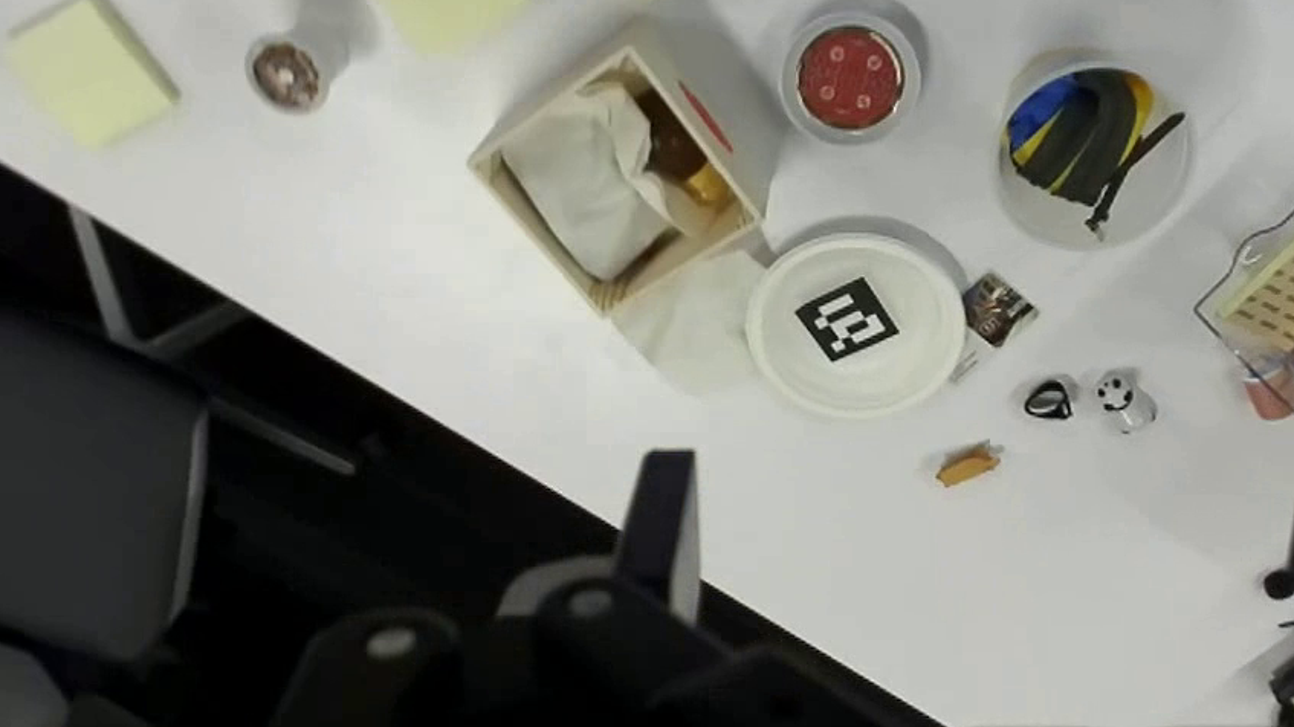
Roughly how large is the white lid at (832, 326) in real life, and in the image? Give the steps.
Real size ≈ 15.2 cm
Edges: (747, 326), (964, 326)
Apparent size = 964 − 747 = 217 px
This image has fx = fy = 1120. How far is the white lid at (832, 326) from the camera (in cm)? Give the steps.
Distance from the camera = focal length × real size ÷ apparent size = 1120 × 15.2 ÷ 217 = 78.5 cm
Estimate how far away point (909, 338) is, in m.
0.80
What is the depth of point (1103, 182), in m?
0.69
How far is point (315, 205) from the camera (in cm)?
77.0
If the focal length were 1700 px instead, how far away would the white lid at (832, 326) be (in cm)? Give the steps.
Distance from the camera = focal length × real size ÷ apparent size = 1700 × 15.2 ÷ 217 = 119.1 cm
